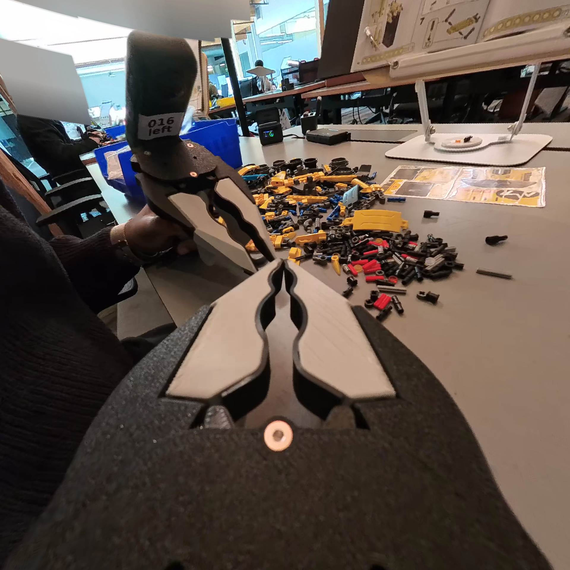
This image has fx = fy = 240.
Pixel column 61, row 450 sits 12 centimetres from the camera.
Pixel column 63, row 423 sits 13 centimetres from the camera.
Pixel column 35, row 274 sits 17 centimetres from the camera.
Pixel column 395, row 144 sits 54 centimetres from the camera.
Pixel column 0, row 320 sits 13 centimetres from the camera.
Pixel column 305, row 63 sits 290 centimetres from the camera.
